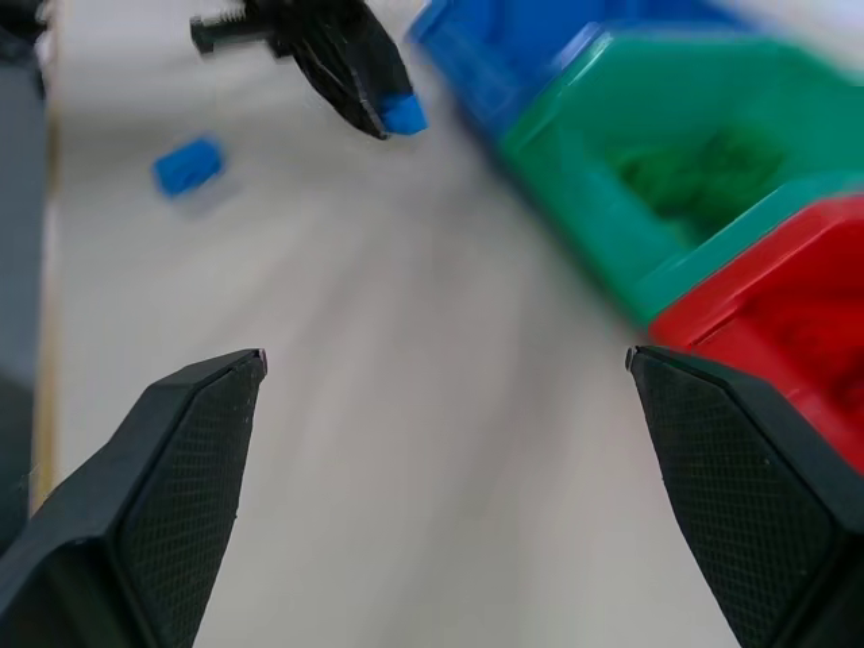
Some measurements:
> To correct an aim that landed on the green block at (733, 158) when the blue block at (186, 168) was the target, which way in the image should it move, right or left?
[A] left [B] right
[A] left
> Nudging the green block at (733, 158) so it sits nearer the image's vertical centre line means moving it which way, left or right?
[A] right [B] left
[B] left
> Tapping the blue block at (186, 168) on its left edge sends it which way, toward the centre or away from the centre of the image?
[A] away from the centre [B] toward the centre
[B] toward the centre
